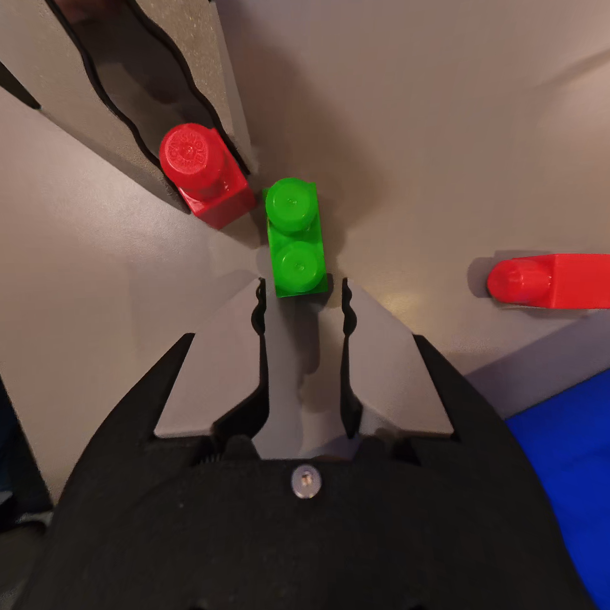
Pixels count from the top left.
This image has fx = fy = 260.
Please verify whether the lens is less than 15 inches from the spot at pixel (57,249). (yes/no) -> yes
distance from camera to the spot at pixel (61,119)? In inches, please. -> 3.9 inches
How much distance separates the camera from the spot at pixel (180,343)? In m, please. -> 0.088 metres
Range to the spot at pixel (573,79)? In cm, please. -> 16.4 centimetres
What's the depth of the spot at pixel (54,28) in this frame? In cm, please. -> 8.8 centimetres
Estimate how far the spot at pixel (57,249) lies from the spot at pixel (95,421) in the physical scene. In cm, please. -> 11.6 centimetres
